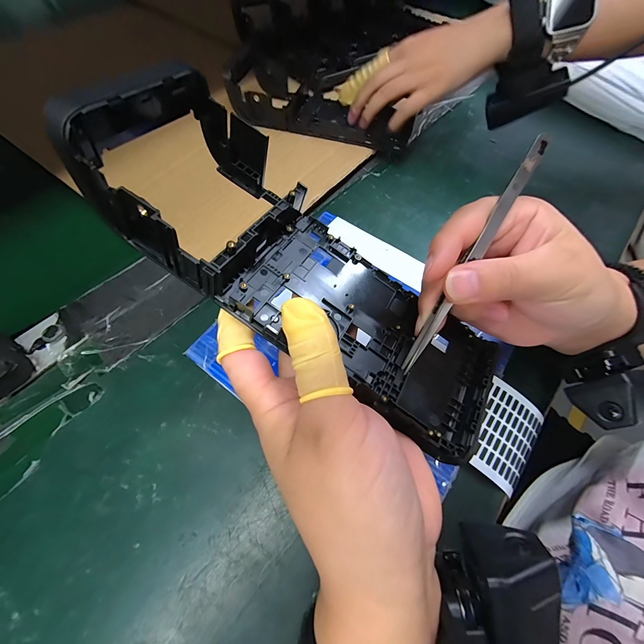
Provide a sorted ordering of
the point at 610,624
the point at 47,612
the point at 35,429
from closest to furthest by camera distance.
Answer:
the point at 610,624
the point at 47,612
the point at 35,429

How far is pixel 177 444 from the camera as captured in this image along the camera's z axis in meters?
0.20

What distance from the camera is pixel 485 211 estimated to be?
14.3cm

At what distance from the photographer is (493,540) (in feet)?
0.41

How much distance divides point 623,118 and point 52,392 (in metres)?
0.71

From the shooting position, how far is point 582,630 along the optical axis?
0.489ft

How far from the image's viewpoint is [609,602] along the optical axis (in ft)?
0.49

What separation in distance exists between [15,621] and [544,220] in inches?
13.68

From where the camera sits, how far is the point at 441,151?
0.37m

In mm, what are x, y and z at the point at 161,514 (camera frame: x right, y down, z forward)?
(-101, 121, 186)

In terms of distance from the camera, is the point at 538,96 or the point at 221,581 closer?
the point at 221,581

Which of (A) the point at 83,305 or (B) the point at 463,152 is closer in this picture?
(A) the point at 83,305

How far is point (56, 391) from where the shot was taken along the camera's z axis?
0.22 meters

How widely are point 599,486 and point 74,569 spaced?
0.34 meters

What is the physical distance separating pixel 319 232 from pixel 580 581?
24.3cm

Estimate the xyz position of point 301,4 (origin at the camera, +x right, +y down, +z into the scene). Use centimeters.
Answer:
(-3.4, -51.2, 48.0)

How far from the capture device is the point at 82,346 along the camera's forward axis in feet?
0.76

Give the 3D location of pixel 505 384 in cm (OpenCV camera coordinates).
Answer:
(13.5, 4.6, 21.8)

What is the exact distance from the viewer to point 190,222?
0.28 metres

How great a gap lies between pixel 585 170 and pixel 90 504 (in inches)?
23.57

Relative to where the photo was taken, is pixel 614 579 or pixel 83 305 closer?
pixel 614 579

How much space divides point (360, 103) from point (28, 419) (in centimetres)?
41.4

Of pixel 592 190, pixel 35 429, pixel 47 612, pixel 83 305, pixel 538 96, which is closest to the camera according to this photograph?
pixel 47 612
